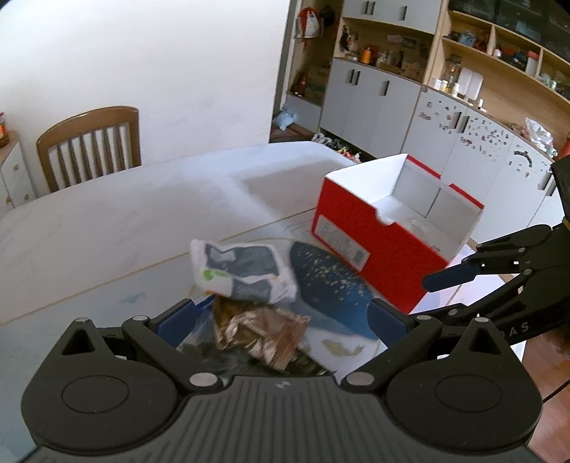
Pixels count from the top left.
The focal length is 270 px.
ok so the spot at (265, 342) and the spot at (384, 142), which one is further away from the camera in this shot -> spot at (384, 142)
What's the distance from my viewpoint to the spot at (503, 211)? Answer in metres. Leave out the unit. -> 1.41
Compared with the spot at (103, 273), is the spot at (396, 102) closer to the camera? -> Nope
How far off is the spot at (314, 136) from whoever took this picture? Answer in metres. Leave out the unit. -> 2.63
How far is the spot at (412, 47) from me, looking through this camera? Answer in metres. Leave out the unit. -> 1.70
